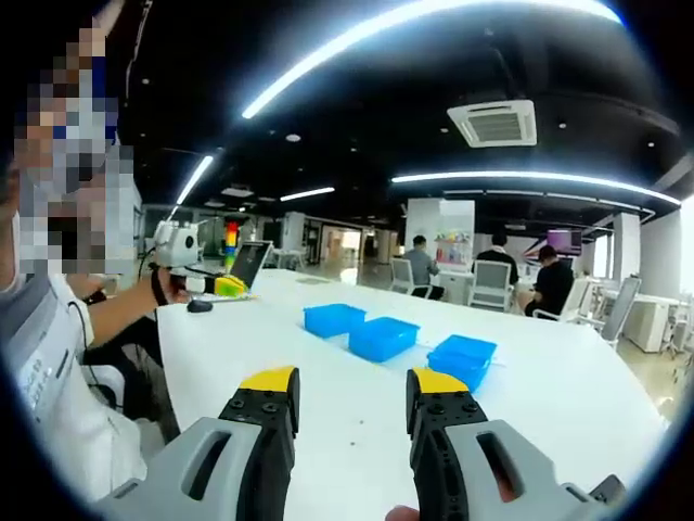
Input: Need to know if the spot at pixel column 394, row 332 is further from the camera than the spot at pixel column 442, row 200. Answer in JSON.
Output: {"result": false}
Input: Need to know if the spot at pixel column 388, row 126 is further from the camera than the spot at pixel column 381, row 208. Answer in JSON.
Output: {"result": false}
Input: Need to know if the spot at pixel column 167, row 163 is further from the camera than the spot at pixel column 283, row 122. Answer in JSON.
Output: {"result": true}
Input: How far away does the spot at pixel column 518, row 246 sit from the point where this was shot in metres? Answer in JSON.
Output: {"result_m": 4.17}
